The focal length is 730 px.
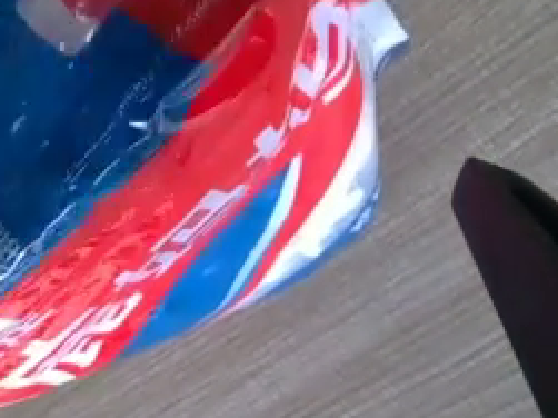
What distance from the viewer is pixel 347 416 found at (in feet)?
0.84

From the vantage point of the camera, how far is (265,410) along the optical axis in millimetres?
263

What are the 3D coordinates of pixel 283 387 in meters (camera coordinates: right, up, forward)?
(0.001, -0.062, 0.259)

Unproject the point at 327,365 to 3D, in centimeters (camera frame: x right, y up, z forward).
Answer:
(1.5, -5.3, 25.3)

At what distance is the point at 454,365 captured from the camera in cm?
24.5

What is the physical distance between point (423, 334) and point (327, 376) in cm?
3.5

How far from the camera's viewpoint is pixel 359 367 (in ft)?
0.82

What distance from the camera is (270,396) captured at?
26.1cm

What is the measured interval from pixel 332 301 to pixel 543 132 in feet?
0.26

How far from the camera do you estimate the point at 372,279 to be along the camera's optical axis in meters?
0.24

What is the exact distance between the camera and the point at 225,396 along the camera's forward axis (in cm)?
26.4

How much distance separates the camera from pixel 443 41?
219 millimetres

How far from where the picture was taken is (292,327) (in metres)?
0.25

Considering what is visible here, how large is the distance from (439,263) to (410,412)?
5.3cm

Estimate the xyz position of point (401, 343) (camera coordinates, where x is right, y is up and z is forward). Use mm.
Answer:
(38, -43, 246)
